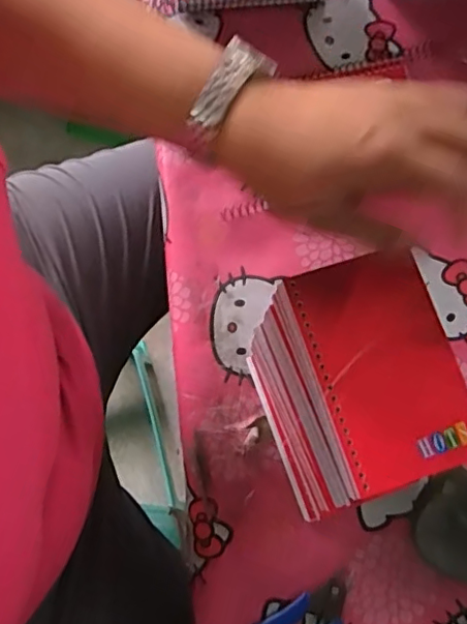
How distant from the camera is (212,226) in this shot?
49.3 centimetres

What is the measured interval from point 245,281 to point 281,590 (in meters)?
0.23

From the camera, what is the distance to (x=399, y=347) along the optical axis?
1.127 feet

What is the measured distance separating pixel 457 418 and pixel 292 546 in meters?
0.17

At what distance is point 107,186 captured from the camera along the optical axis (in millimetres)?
560

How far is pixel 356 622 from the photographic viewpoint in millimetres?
419

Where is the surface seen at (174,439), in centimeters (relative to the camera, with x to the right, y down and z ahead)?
(-11.3, 24.2, 112.2)

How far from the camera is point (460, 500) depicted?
42.2 centimetres

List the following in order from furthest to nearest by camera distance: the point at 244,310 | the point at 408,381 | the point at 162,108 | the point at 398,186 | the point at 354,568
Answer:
1. the point at 244,310
2. the point at 354,568
3. the point at 408,381
4. the point at 162,108
5. the point at 398,186

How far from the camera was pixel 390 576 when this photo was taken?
0.42m

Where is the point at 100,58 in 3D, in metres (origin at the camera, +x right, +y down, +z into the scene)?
(-0.066, -0.125, 0.307)

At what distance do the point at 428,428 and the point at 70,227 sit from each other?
0.35 metres

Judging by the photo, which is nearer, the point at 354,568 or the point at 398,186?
the point at 398,186

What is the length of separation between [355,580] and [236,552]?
9.0 centimetres

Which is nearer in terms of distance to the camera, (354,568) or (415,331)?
(415,331)

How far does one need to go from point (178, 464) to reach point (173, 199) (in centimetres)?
72.2

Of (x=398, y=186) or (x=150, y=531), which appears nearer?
(x=398, y=186)

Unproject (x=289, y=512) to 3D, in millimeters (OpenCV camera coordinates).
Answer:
(42, 149, 435)

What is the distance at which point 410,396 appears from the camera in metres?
0.34

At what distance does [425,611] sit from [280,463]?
0.15 meters

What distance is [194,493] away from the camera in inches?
17.30

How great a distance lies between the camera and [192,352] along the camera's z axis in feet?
1.54

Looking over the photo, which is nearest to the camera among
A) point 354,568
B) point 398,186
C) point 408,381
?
point 398,186
